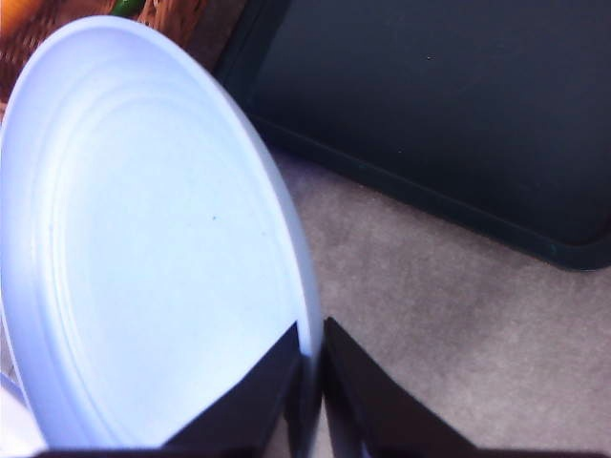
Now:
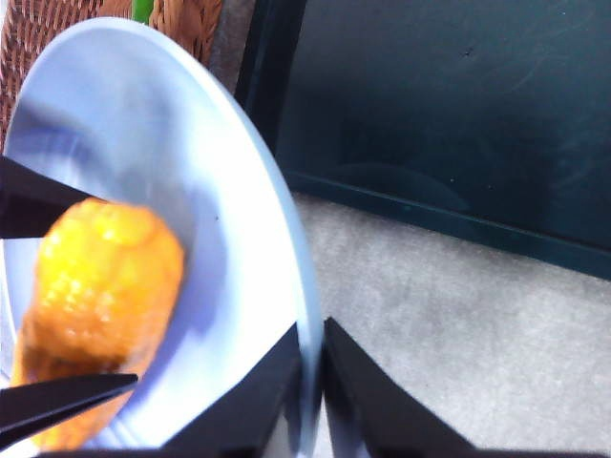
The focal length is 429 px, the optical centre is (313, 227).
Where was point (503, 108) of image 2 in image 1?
[448, 104]
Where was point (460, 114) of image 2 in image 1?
[416, 103]
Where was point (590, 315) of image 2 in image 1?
[482, 265]
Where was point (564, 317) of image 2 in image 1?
[463, 265]
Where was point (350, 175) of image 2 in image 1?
[318, 134]
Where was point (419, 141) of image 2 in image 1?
[380, 118]
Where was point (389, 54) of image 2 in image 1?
[368, 45]
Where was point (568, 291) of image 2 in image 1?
[469, 246]
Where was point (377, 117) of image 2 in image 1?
[350, 92]
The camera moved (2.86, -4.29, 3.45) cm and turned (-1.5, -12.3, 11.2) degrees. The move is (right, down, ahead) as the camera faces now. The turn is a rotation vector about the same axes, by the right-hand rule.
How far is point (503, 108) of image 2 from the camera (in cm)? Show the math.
Match in image 1: (448, 104)
Lens distortion: small
Corrected for the turn = (448, 104) rotated by (1.5, 12.3, -11.2) degrees = (528, 44)
Disparity in y = 44 - 108 = -64 px
Pixels from centre = 44 - 227 = -183 px
Depth = (focal length * move down - pixels from centre * move ahead) / disparity = (429 * (-4.29) - (-183) * 3.45) / (-64) = (-1840.41 - (-631.35)) / (-64) = -1209.06 / (-64) = 18.9 cm
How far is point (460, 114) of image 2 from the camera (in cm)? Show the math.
Match in image 1: (416, 103)
Lens distortion: small
Corrected for the turn = (416, 103) rotated by (1.5, 12.3, -11.2) degrees = (491, 53)
Disparity in y = 53 - 114 = -61 px
Pixels from centre = 53 - 227 = -174 px
Depth = (focal length * move down - pixels from centre * move ahead) / disparity = (429 * (-4.29) - (-174) * 3.45) / (-61) = (-1840.41 - (-600.3)) / (-61) = -1240.11 / (-61) = 20.3 cm
